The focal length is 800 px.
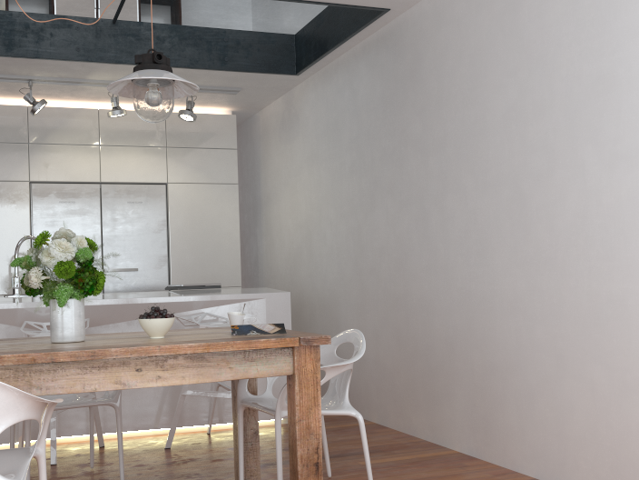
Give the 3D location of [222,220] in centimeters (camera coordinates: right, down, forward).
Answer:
(-85, -17, 710)

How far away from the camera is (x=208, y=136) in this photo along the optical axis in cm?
710

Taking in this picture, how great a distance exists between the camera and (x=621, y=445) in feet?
10.4

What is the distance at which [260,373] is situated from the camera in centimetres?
294

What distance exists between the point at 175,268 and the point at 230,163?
3.47 feet

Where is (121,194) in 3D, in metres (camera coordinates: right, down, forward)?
(-1.68, -0.39, 6.79)

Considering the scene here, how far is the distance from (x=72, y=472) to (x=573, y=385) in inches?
98.6

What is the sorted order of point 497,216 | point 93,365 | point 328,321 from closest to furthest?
point 93,365 < point 497,216 < point 328,321

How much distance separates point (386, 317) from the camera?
5072mm

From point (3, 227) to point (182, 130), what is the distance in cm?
171

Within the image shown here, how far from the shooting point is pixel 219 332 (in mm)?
3418

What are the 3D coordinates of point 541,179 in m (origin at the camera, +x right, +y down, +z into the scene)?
(0.99, -0.27, 3.64)

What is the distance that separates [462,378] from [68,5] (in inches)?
137

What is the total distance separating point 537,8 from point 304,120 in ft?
9.55

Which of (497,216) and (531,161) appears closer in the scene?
(531,161)

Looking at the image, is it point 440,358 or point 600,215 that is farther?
point 440,358

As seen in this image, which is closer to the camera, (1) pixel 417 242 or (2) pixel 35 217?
(1) pixel 417 242

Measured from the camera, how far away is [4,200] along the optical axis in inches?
253

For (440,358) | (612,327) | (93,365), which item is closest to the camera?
(93,365)

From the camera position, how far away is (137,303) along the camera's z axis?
16.0 ft

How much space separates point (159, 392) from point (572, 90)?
3.01 metres

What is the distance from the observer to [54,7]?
535cm

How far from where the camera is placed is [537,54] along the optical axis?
3.65 meters
